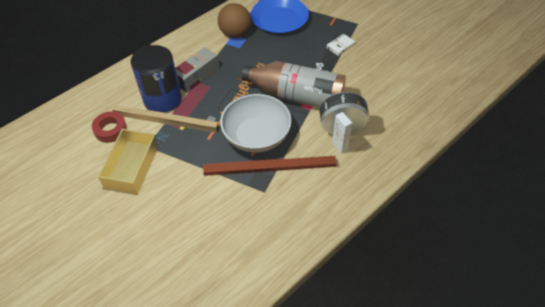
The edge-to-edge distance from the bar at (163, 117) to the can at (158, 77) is 0.6 centimetres.
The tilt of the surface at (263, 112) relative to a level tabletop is 44 degrees.
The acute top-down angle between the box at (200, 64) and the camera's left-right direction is 49 degrees.
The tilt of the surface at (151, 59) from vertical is 90 degrees.
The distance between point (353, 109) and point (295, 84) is 12.4 centimetres.
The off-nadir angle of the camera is 37 degrees.
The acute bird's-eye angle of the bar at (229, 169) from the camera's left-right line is 4 degrees.
